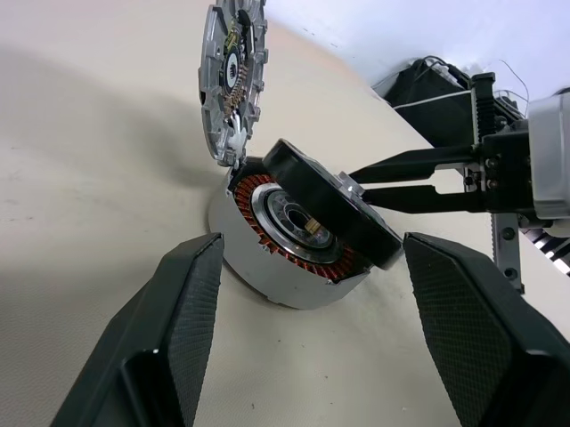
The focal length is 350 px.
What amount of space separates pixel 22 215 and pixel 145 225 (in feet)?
0.154

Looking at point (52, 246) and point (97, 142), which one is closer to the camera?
point (52, 246)

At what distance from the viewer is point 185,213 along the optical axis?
0.183 meters

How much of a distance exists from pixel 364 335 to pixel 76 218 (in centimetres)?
15.3

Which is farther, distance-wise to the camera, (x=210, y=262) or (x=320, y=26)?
(x=320, y=26)

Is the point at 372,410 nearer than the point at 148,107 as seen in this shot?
Yes

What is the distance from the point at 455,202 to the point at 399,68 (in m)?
0.807

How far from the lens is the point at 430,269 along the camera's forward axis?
0.289 feet

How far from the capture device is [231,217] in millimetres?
166

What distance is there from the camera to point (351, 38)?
78.7 cm

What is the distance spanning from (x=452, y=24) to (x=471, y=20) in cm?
5.3

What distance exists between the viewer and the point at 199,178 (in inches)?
8.28

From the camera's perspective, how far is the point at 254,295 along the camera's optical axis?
0.169 meters

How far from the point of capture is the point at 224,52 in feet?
0.520

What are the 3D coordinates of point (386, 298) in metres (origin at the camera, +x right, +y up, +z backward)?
(0.068, -0.055, -0.229)

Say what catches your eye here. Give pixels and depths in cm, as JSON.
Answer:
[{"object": "motor housing", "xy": [295, 254], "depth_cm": 17.0}]

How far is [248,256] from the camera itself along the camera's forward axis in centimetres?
16.2

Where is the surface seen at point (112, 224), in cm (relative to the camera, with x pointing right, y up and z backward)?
(-7.5, -0.4, -15.2)
